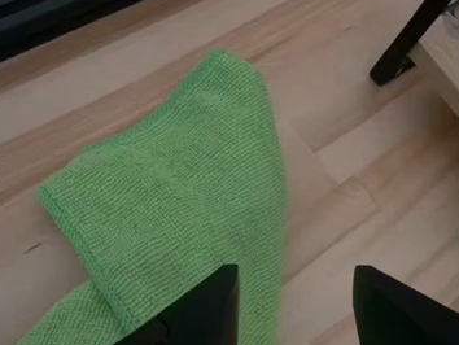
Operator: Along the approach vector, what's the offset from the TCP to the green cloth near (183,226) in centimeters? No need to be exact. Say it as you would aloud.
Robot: Seven centimetres.
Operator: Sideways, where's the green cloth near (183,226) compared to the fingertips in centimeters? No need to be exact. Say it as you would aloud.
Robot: Left by four centimetres.
